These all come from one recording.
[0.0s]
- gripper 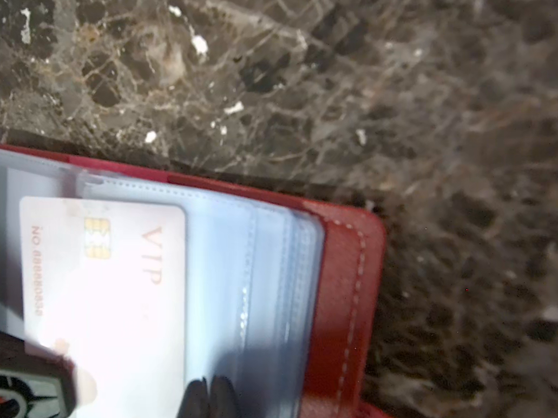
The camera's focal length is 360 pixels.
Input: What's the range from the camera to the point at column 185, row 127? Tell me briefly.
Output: That's 10.0 cm.
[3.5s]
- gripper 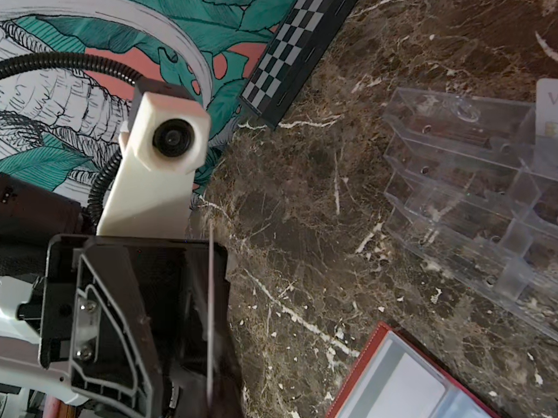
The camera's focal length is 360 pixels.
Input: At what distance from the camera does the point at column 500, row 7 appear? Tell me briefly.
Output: Roughly 39.4 cm.
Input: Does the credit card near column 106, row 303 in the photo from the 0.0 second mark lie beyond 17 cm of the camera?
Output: No.
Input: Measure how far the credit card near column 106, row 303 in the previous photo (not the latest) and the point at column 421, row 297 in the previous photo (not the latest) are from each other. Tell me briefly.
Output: About 8.3 cm apart.
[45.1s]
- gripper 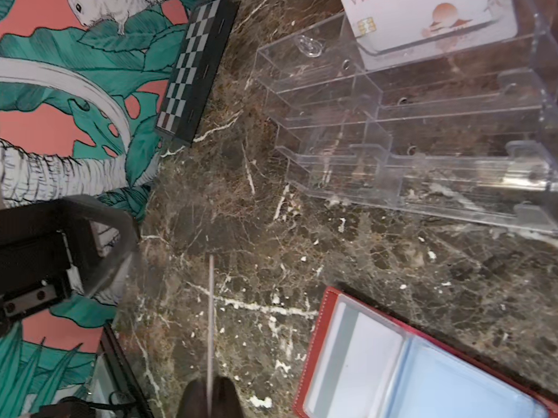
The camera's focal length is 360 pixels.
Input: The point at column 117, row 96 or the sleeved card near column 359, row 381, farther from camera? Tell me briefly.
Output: That's the point at column 117, row 96.
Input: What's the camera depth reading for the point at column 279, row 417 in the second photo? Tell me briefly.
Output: 41.7 cm or so.
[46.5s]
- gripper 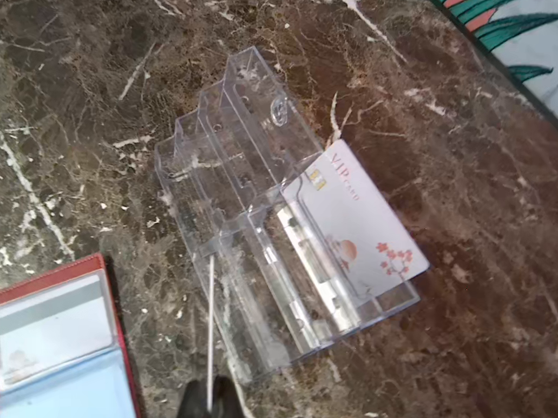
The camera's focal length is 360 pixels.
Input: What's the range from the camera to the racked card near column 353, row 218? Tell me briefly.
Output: I'd say 23.9 cm.
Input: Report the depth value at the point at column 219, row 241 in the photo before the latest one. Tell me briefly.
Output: That's 48.3 cm.
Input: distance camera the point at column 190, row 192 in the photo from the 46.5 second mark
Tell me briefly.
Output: Depth: 33.2 cm.
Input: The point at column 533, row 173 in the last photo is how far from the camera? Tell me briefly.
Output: Roughly 38.8 cm from the viewpoint.
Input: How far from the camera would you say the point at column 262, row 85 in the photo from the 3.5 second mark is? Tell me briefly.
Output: It's roughly 63.1 cm from the lens.
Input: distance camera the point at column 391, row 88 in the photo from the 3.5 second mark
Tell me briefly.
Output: About 46.4 cm from the camera.
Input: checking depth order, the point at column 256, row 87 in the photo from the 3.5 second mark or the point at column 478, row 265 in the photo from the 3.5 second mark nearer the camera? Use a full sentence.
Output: The point at column 478, row 265 in the photo from the 3.5 second mark is in front.
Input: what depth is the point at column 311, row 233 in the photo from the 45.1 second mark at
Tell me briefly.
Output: Depth: 36.4 cm.
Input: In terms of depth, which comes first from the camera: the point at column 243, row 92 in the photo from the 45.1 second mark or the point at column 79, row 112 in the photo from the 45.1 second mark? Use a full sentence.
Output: The closer one is the point at column 243, row 92 in the photo from the 45.1 second mark.
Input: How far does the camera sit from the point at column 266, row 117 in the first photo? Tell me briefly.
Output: Close to 9.1 cm.
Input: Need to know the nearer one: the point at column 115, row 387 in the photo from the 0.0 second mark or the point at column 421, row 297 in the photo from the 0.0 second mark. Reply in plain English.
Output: Should be the point at column 421, row 297 in the photo from the 0.0 second mark.
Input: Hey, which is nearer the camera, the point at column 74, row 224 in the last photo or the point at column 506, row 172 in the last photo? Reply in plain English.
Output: Should be the point at column 74, row 224 in the last photo.
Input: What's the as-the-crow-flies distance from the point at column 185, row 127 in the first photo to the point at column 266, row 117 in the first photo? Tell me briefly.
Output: Just about 2.5 cm.
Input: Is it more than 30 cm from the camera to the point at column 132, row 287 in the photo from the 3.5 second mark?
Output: No.
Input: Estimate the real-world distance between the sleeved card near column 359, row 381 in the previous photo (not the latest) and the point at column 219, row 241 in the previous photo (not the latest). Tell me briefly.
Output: That's roughly 25.1 cm.
